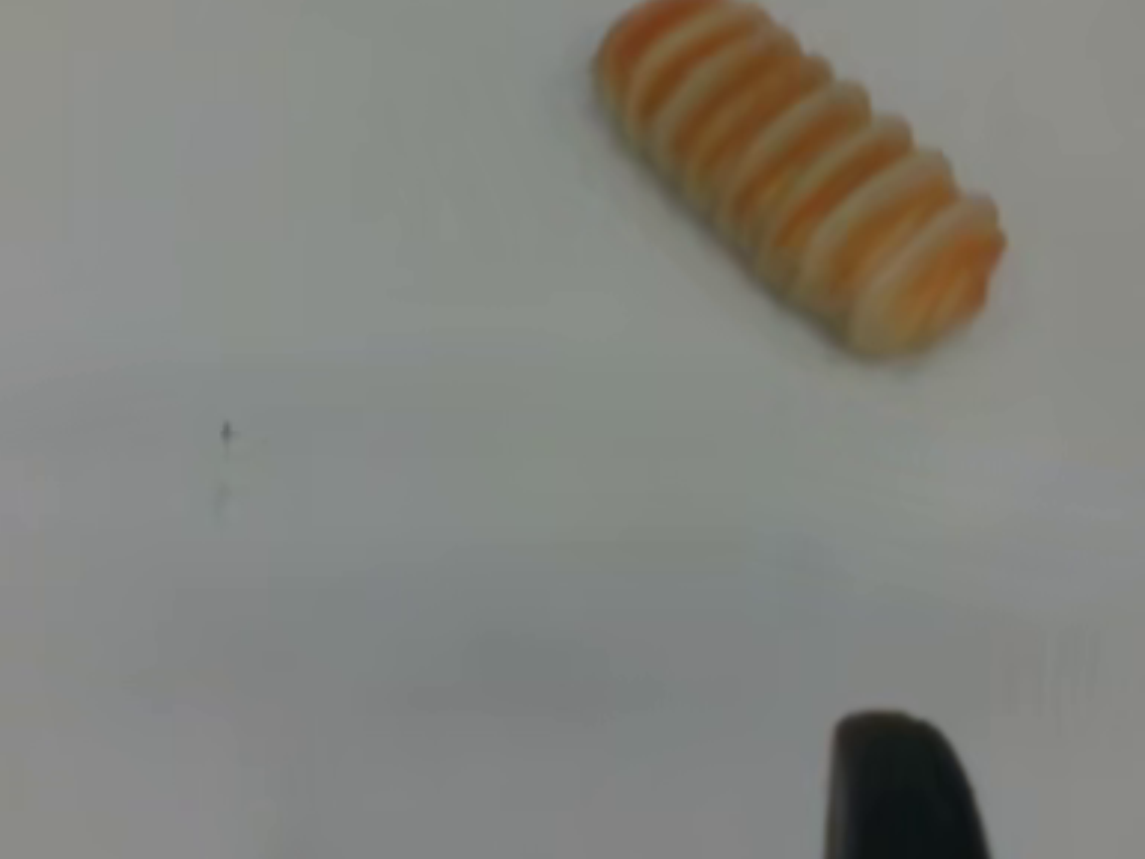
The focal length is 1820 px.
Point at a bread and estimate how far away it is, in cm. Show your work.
Pixel: (798, 170)
Edges: (640, 7), (960, 326)
Apparent size = sqrt((960 - 640)^2 + (326 - 7)^2) = 452 px
Physical size ≈ 14.3 cm
Depth = focal length * physical size / apparent size = 1820 * 14.3 / 452 = 57.6 cm
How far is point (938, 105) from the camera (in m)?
0.593
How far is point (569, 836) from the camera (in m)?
0.462
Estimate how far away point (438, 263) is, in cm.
55.6
